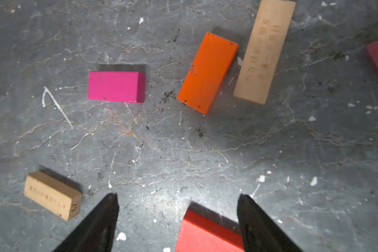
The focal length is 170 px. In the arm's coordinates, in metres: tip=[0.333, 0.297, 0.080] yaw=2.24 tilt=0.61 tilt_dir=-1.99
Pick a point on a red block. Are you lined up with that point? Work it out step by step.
Red block: pixel (209, 235)
Going straight down, the gripper lands at: (204, 167)
Offset right in the picture ~ 0.007 m
Offset up in the picture ~ -0.048 m
Picture right, in the arm's axes = (cos(yaw), sin(yaw)) = (cos(2.24), sin(2.24)) = (-0.620, 0.784)
Picture up, in the arm's axes = (-sin(yaw), cos(yaw)) = (-0.784, -0.620)
Move = offset right * picture right + offset up * picture up = 0.007 * (-0.620, 0.784) + (-0.048) * (-0.784, -0.620) = (0.033, 0.035) m
New position = tip + move = (0.333, 0.297) + (0.033, 0.035) = (0.366, 0.332) m
Distance to move = sqrt(0.033**2 + 0.035**2) = 0.048 m
Lined up (within 0.02 m)? 0.048 >= 0.02, so no
